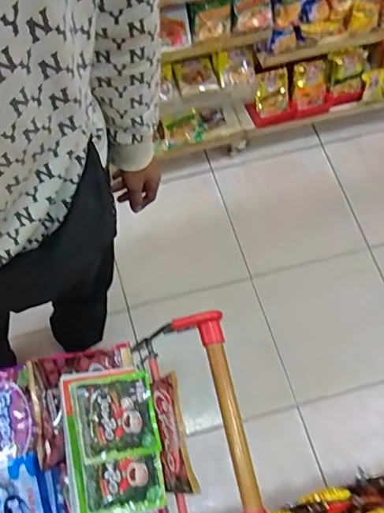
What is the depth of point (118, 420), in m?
0.697
